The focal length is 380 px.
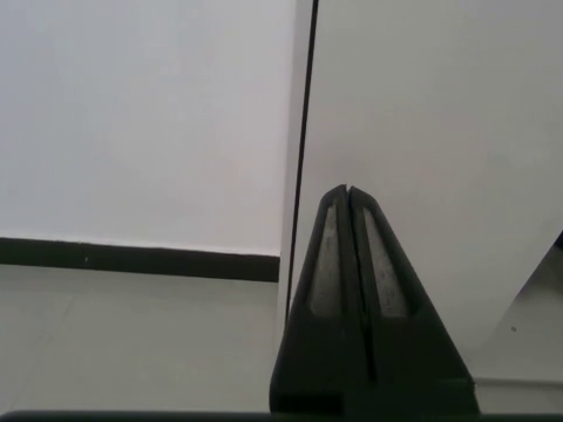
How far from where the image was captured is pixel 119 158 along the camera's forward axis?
1.720ft

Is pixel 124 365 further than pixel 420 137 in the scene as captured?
Yes

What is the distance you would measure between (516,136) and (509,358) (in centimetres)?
34.7

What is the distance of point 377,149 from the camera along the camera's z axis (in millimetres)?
223

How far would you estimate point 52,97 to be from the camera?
18.85 inches

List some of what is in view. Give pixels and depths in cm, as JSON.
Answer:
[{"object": "shut door", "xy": [472, 152], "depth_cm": 22.5}]

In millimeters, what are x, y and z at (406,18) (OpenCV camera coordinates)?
(60, -92, 178)

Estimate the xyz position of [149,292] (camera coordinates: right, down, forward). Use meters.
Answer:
(-0.208, 0.129, 0.627)

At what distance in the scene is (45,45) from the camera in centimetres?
44.1

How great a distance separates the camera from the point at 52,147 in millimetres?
520

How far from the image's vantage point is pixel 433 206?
0.253m

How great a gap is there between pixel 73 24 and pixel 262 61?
200mm

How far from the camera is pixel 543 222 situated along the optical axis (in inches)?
10.31

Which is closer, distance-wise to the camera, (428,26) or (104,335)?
(428,26)

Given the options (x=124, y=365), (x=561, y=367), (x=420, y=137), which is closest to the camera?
(x=420, y=137)

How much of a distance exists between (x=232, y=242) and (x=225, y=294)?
90 mm

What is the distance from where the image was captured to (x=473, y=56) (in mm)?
189

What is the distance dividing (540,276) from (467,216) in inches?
15.20
